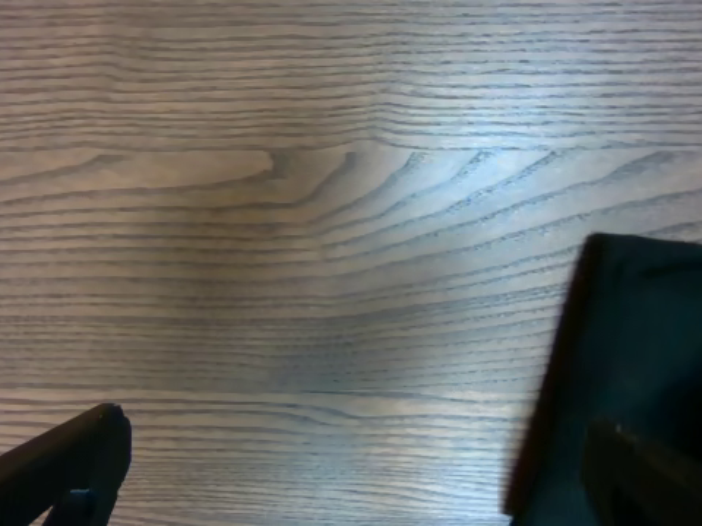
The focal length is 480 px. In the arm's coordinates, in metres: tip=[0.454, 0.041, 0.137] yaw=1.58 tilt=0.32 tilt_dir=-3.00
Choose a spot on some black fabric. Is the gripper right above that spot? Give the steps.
Black fabric: pixel (689, 341)
Going straight down, the gripper lands at: (368, 291)
Error right in the image ≈ 0.155 m
Error up in the image ≈ -0.019 m
Image right, in the arm's axes = (cos(yaw), sin(yaw)) = (cos(1.58), sin(1.58)) = (-0.009, 1.000)
Image up, in the arm's axes = (-sin(yaw), cos(yaw)) = (-1.000, -0.009)
Move = error right · image right + error up · image up = 0.155 · (-0.009, 1.000) + (-0.019) · (-1.000, -0.009) = (0.018, 0.155) m
New position = tip + move = (0.454, 0.041) + (0.018, 0.155) = (0.472, 0.196) m
Length of the move = √(0.018² + 0.155²) = 0.156 m
Lined up (within 0.02 m)? 0.156 ≥ 0.02, so no
